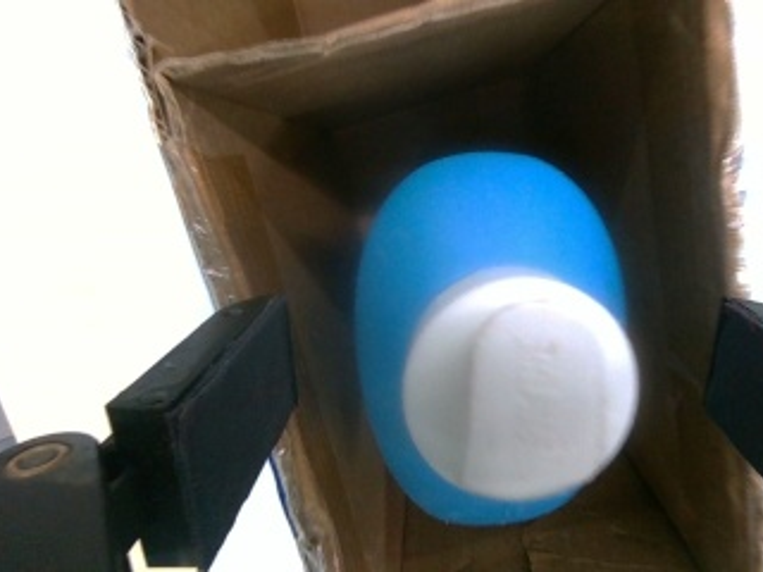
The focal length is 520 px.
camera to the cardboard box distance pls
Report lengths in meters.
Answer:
0.129
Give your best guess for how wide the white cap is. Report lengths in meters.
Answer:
0.033
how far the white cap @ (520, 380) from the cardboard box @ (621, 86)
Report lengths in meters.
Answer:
0.092
